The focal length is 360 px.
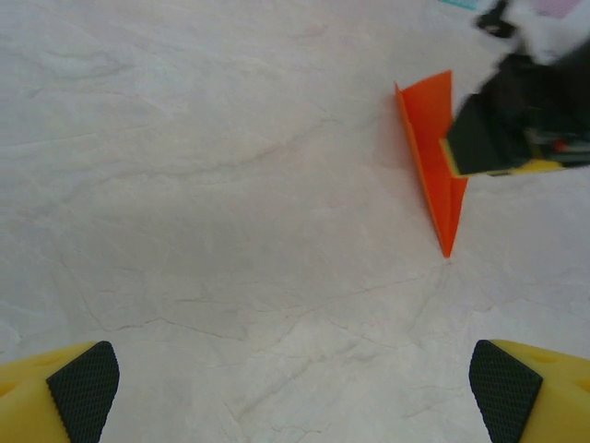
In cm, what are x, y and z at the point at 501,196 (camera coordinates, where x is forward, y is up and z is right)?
(40.6, 3.0, 24.0)

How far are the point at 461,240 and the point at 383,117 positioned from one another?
15.6cm

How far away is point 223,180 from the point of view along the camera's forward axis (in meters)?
0.311

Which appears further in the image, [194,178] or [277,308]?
[194,178]

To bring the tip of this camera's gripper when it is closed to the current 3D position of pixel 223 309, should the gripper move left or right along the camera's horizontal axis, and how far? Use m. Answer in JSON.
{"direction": "left", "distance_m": 0.050}

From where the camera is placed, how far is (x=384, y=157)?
1.238ft

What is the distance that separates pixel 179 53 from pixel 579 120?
1.087 feet

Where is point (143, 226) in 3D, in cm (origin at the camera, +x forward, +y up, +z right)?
(27.5, -0.3, -11.1)

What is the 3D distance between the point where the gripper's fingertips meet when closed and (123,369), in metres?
0.187

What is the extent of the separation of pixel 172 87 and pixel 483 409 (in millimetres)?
339

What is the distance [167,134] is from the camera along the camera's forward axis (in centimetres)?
31.4

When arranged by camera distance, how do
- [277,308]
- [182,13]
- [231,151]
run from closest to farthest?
1. [277,308]
2. [231,151]
3. [182,13]

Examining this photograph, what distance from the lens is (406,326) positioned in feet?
0.998

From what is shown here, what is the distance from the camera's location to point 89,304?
0.242 meters

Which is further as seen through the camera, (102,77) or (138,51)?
(138,51)

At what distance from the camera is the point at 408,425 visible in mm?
270

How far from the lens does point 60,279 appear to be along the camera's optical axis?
244mm

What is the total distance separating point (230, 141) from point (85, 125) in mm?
120

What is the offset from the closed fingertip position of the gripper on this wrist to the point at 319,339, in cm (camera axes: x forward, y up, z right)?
(18.6, -5.4, 2.2)

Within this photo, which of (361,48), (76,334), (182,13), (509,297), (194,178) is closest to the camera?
(76,334)

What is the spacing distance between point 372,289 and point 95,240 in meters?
0.222

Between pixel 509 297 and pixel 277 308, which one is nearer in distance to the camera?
pixel 277 308

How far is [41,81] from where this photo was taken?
0.300m

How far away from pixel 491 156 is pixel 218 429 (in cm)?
25.6

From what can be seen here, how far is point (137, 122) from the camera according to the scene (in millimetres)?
310

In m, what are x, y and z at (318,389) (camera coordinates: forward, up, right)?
(0.263, -0.122, 0.021)

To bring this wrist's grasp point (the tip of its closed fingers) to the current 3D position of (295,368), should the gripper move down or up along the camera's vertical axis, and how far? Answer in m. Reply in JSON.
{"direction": "down", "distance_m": 0.072}
